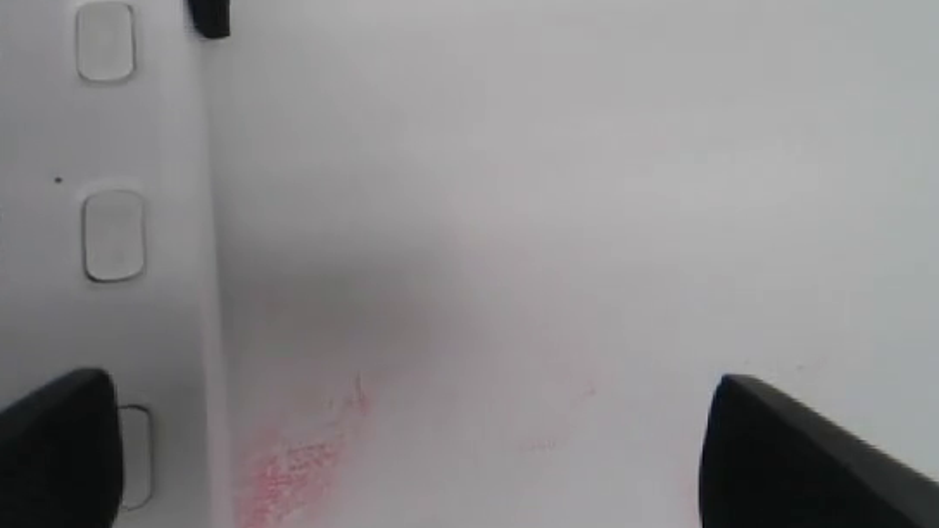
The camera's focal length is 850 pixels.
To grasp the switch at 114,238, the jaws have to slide left.
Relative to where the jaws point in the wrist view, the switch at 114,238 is 0.6 inches up.
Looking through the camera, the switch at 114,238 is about 6.5 inches away.
